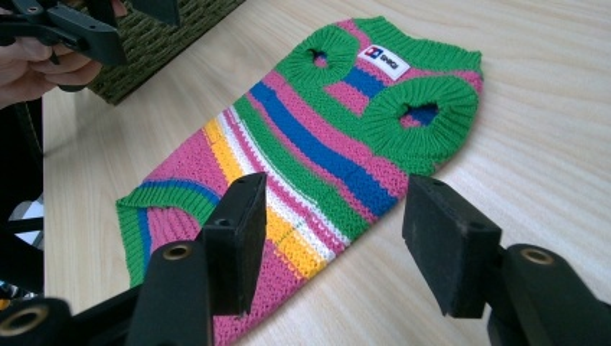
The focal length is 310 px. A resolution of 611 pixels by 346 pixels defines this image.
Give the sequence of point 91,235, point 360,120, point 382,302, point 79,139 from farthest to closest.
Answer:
point 79,139 > point 91,235 > point 360,120 > point 382,302

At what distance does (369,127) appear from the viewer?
196 millimetres

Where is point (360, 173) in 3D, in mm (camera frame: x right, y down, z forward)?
(32, 1, 180)

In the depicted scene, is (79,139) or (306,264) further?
(79,139)

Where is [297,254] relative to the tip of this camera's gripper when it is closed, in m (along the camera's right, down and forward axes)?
(-0.013, 0.038, 0.059)

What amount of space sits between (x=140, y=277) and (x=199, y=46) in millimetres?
262

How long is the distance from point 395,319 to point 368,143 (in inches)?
3.79

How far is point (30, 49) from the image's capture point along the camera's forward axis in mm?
209

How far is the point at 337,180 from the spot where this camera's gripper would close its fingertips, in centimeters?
7.2

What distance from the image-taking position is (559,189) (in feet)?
0.474

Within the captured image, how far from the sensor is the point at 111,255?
0.243m

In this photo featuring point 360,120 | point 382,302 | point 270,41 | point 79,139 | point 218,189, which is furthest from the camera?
point 79,139

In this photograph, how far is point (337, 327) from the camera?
15.3 centimetres

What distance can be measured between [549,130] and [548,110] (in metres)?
0.013

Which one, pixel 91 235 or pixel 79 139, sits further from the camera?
pixel 79 139

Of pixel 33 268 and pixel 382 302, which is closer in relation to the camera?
pixel 382 302

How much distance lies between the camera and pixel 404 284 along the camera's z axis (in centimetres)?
15.1

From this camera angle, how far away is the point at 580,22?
0.603 ft

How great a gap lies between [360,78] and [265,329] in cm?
16.9

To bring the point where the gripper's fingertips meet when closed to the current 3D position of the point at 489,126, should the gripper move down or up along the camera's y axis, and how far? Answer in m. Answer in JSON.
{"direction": "up", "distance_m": 0.033}

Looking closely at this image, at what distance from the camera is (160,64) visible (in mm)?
364

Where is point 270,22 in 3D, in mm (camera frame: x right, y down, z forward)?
(-36, -156, 324)

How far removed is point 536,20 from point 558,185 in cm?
11.7

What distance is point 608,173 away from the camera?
14.0cm

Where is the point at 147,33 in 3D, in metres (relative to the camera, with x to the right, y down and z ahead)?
(-0.172, -0.152, 0.340)

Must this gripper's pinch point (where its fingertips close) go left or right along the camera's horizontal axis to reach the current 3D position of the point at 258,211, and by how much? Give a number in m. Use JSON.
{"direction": "left", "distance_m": 0.022}

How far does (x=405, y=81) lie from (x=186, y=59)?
0.262m
